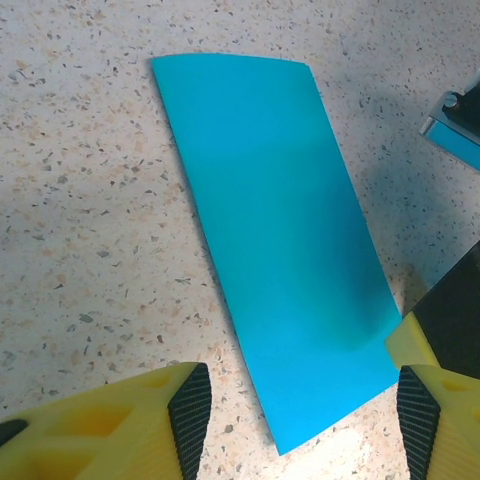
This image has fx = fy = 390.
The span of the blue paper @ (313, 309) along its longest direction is 19.7 cm.
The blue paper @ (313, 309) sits 19.7 cm from the camera.
